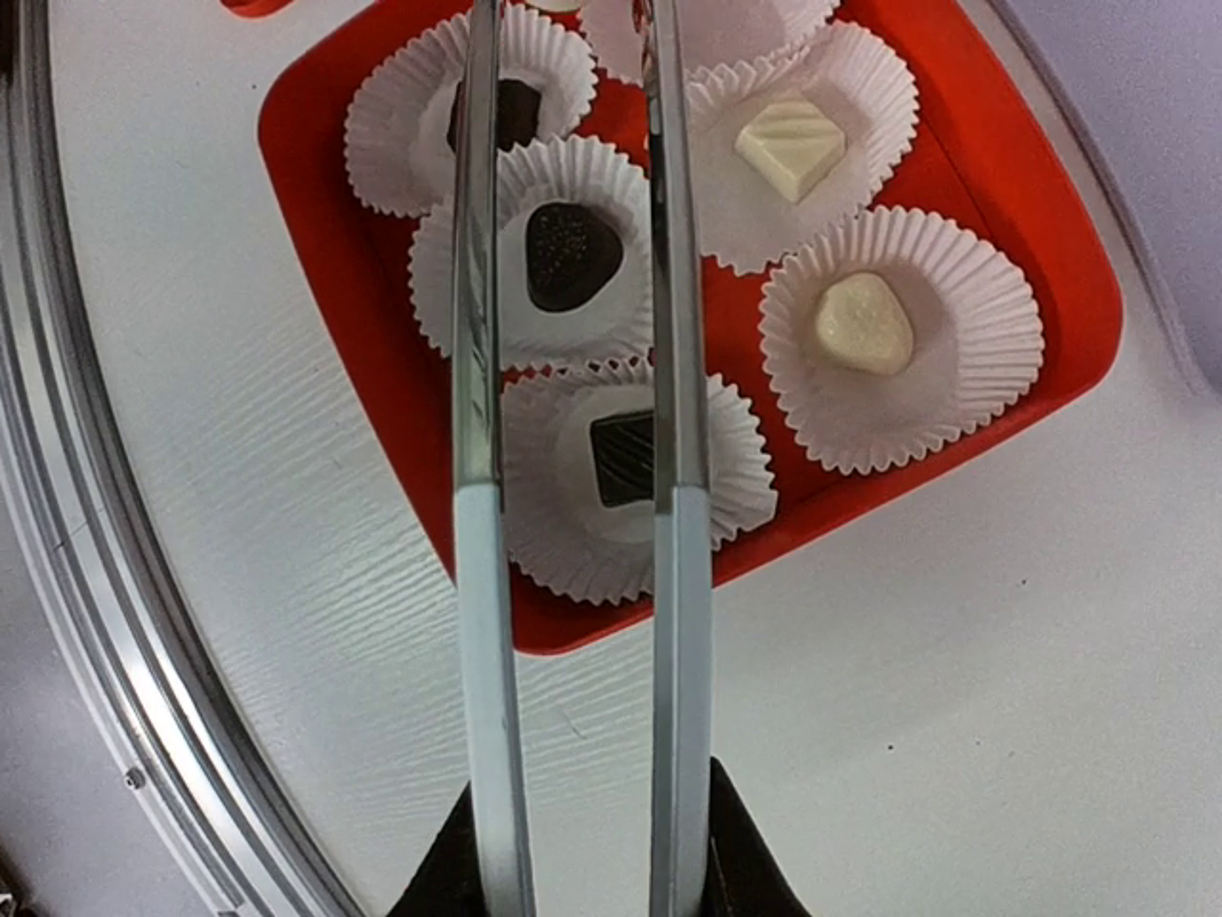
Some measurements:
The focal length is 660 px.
- If every pixel's x were replaced by width minus x, which side would the orange tray at 982,167 land on, right or left?
- Left.
- If I add a logo on one half, which half makes it overlap the part of the orange tray at 982,167, left or right?
- Right.
